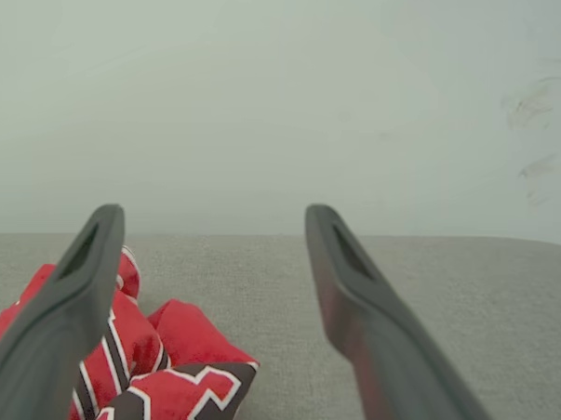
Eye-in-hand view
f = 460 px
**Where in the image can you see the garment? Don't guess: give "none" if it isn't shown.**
x=164, y=383

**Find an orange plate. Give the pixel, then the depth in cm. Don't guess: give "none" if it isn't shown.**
none

